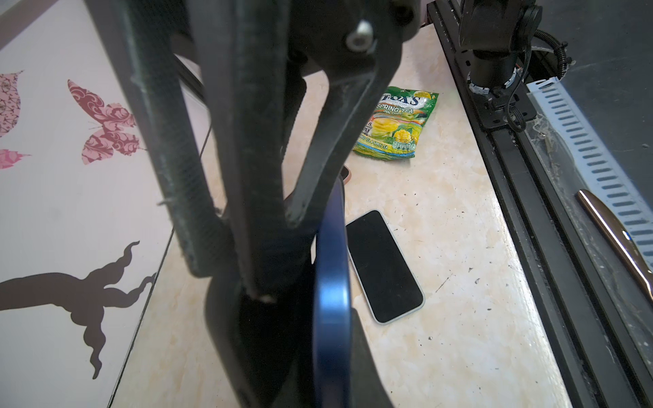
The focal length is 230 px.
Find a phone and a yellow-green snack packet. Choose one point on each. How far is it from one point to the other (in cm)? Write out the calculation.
Phone: at (393, 292), depth ≈ 31.3 cm
Yellow-green snack packet: at (388, 138), depth ≈ 40.8 cm
Gap across the image ≈ 22.0 cm
Depth gap = 40.8 − 31.3 = 9.5 cm
Distance = √(gap across the image² + depth gap²) = √(22.0² + 9.5²) = 24.0 cm
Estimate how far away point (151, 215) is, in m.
0.60
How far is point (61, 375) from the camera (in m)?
0.42
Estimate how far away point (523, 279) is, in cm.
27.2
